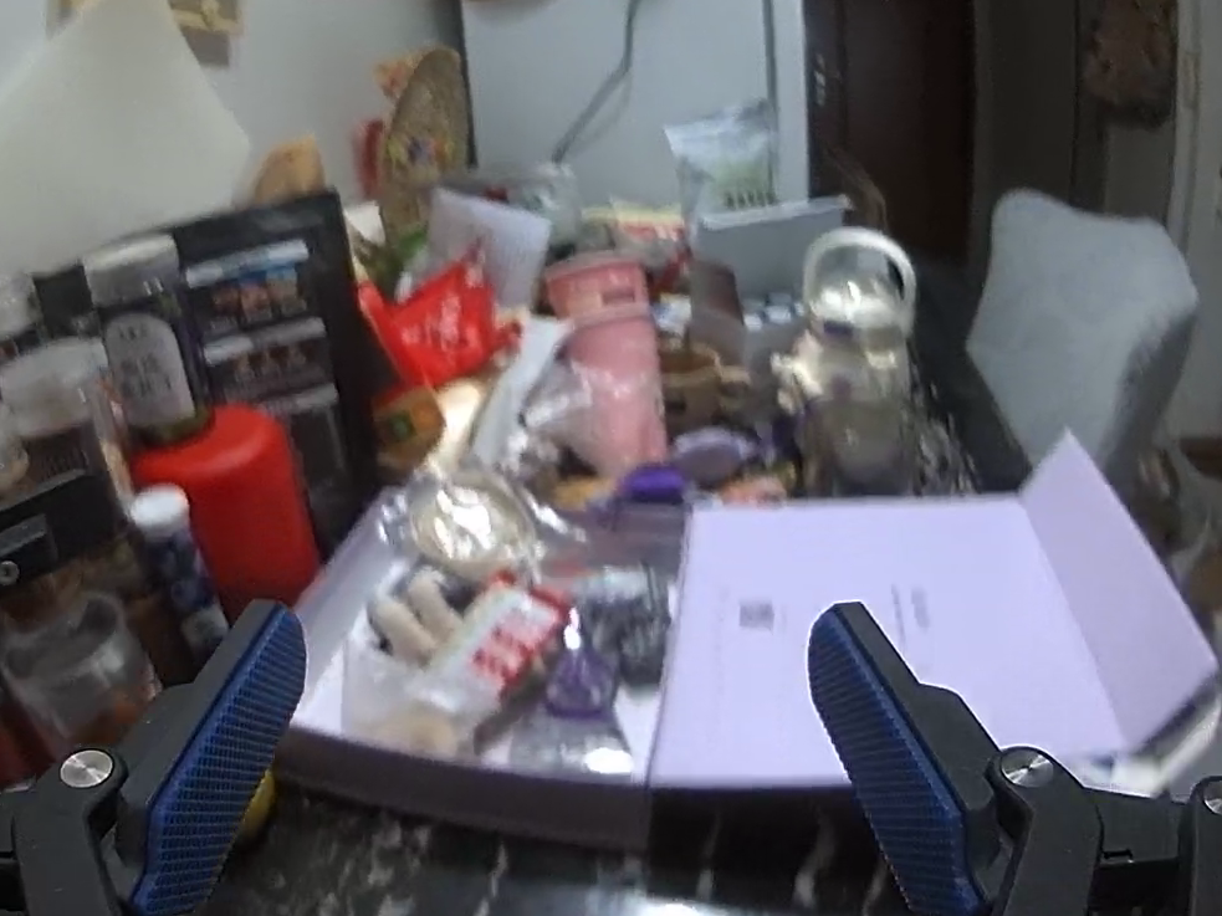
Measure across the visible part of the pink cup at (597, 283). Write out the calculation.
Real size ~ 7.9 cm
Opposite edges: (546, 292), (644, 275)
Apparent size = sqrt((644 - 546)**2 + (292 - 275)**2) = 99 px
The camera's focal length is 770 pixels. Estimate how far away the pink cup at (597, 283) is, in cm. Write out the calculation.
Depth = focal length * real size / apparent size = 770 * 7.9 / 99 = 61.4 cm
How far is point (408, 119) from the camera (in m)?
0.743
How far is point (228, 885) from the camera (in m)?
0.307
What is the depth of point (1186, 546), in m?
1.267
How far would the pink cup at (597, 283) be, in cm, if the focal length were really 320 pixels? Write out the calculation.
Depth = focal length * real size / apparent size = 320 * 7.9 / 99 = 25.5 cm
